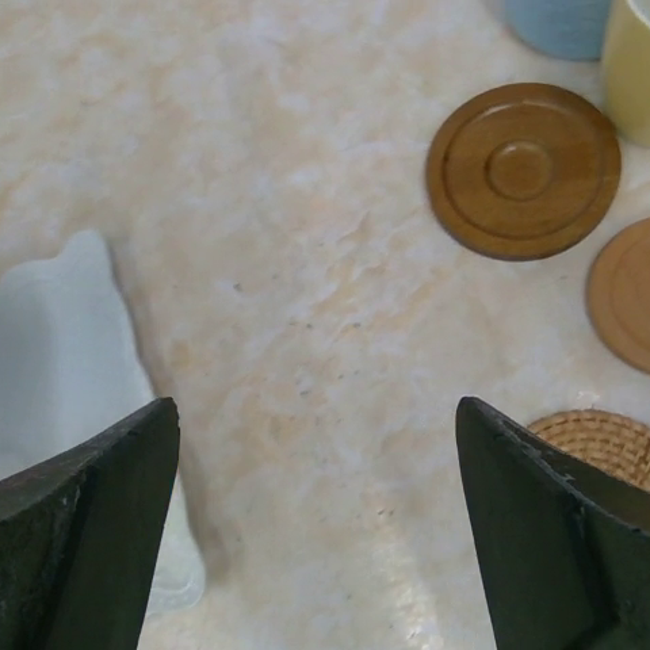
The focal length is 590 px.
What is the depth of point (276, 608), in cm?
32.8
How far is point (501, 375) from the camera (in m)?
0.33
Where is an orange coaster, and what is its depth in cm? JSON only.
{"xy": [524, 163], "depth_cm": 34.5}
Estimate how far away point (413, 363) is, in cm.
34.0
